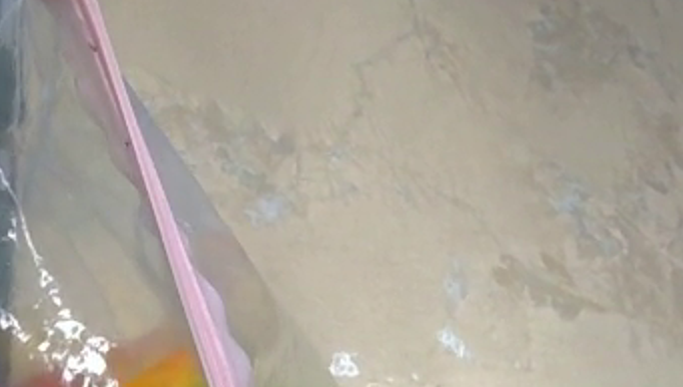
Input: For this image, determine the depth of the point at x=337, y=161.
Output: 56.5 centimeters
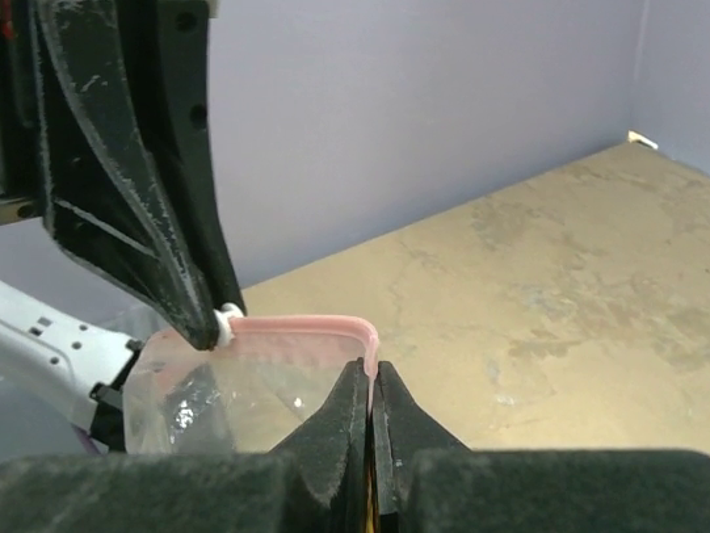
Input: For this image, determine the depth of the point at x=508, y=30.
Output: 74.3 centimeters
